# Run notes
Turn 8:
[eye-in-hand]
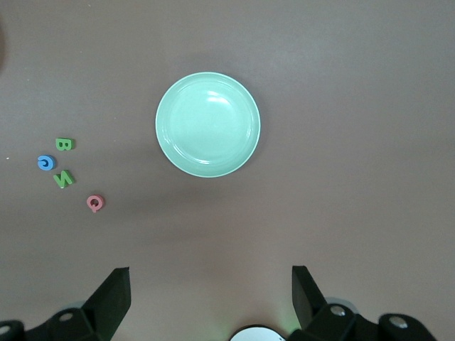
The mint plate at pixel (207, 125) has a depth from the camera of 53.9 cm.
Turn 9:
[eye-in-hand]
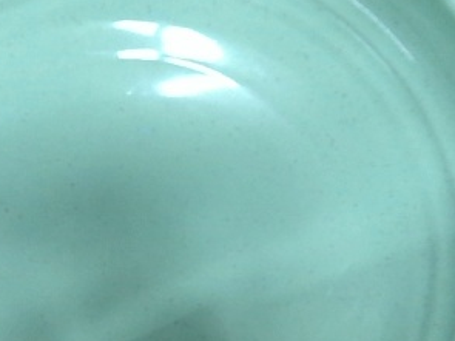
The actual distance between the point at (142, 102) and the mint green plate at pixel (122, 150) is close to 1.3 cm.
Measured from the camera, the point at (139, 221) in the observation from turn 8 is 59.7 cm away.
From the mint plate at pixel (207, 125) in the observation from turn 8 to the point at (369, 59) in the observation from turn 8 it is 32.8 cm.
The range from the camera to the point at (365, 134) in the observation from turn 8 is 54.5 cm.
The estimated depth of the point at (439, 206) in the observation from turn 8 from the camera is 58.4 cm.
